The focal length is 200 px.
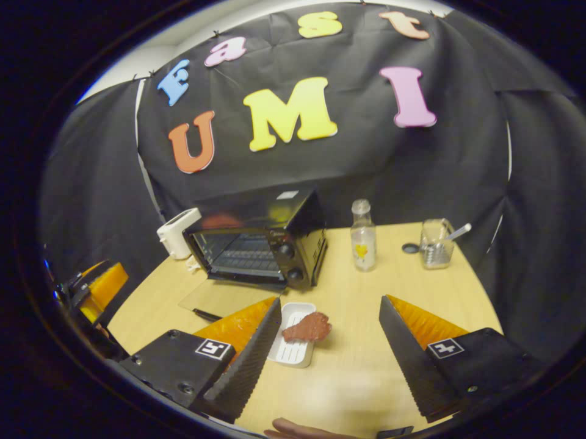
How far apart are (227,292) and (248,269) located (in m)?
0.10

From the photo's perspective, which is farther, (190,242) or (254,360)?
(190,242)

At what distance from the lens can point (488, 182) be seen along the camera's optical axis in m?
0.47

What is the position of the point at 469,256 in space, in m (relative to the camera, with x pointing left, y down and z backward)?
(-0.819, 0.203, -0.625)

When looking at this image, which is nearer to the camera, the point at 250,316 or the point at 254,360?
the point at 254,360

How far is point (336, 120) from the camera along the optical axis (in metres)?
0.58

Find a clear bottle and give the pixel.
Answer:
(363, 238)

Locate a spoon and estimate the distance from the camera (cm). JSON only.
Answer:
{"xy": [461, 231], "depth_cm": 30.8}

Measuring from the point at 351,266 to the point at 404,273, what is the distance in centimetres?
14.5

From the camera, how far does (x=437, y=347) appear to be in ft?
0.16

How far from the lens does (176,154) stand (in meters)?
0.78

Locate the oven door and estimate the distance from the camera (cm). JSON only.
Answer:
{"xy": [219, 297], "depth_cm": 47.4}

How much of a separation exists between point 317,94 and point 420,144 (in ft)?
1.36

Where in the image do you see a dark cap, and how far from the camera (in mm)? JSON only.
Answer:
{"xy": [410, 249], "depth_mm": 476}

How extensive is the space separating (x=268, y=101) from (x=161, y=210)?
2.654 feet

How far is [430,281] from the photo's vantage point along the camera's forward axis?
1.121ft

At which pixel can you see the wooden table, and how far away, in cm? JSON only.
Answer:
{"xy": [358, 366], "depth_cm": 22.1}

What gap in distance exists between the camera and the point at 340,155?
24.89 inches

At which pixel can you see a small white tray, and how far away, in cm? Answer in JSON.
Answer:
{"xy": [293, 351], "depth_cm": 27.0}

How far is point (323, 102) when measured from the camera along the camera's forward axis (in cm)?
56.1

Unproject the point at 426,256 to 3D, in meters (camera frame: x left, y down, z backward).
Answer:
(-0.320, 0.104, -0.385)

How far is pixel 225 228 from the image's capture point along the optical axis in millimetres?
441

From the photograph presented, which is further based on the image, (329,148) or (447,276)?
(329,148)
